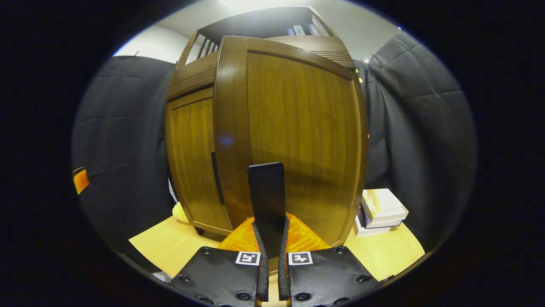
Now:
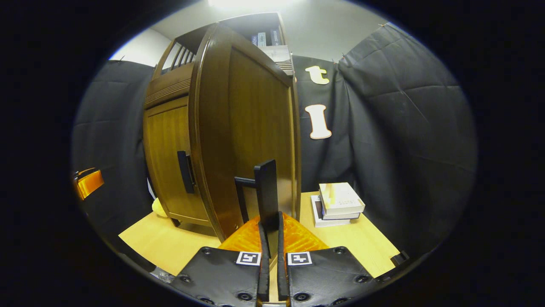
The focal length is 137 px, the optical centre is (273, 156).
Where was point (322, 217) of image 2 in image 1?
[365, 226]
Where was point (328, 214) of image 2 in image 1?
[373, 222]
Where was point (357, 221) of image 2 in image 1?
[396, 228]
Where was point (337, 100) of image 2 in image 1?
[371, 100]
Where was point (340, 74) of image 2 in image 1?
[372, 74]
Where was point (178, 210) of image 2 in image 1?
[204, 218]
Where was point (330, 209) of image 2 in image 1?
[376, 218]
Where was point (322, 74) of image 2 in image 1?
hidden
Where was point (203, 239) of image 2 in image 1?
hidden
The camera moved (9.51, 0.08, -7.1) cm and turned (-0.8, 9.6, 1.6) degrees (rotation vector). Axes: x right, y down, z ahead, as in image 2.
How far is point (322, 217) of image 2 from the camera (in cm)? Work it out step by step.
Match in image 1: (365, 226)
Lens distortion: too large to triangulate
Estimated depth ~ 54.5 cm
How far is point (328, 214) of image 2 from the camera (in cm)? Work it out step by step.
Match in image 1: (373, 222)
Lens distortion: too large to triangulate
Estimated depth ~ 50.5 cm
